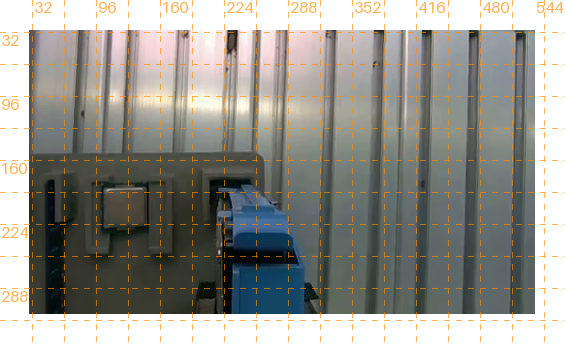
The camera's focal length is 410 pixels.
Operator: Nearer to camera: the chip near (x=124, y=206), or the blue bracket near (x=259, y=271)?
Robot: the blue bracket
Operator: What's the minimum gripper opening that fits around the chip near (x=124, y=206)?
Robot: about 1.3 in
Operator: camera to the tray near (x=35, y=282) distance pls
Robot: about 12.2 in
